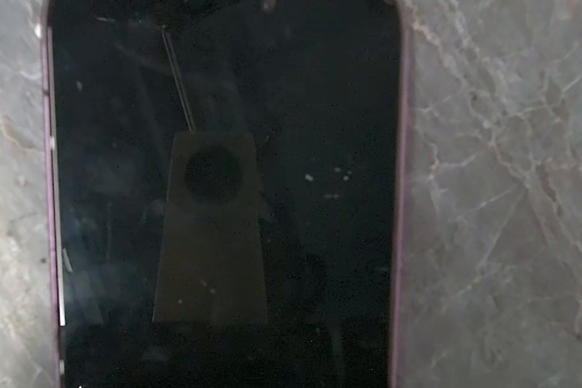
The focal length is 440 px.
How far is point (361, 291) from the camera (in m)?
0.101
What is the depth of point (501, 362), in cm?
10.8
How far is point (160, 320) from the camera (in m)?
0.097
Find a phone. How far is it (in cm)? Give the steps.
Pixel: (223, 73)
Opposite edges: (55, 299), (392, 299)
Size in the image = 392 - 55 = 337 px
Physical size ≈ 7.5 cm
Distance = focal length · physical size / size in the image = 440 · 7.5 / 337 = 9.8 cm
